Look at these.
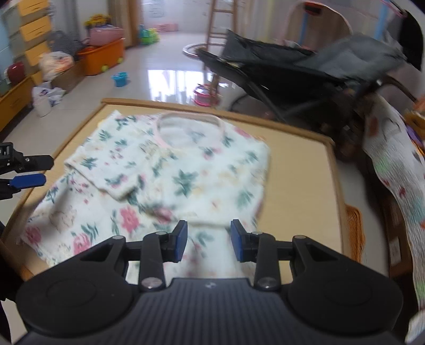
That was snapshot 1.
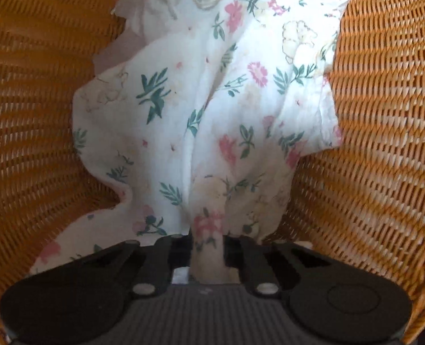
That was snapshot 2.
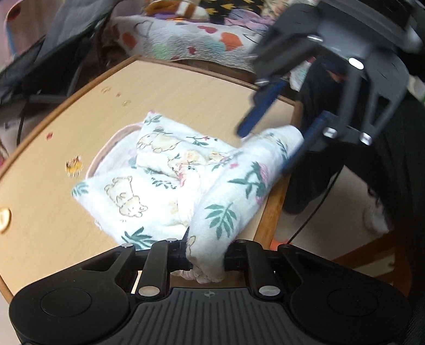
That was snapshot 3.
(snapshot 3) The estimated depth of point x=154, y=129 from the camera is 27.1 cm.
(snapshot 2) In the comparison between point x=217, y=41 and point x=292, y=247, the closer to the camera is point x=292, y=247.
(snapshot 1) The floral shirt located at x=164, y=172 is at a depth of 25.0 cm.
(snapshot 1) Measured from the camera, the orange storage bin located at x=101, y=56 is 151.3 cm away.
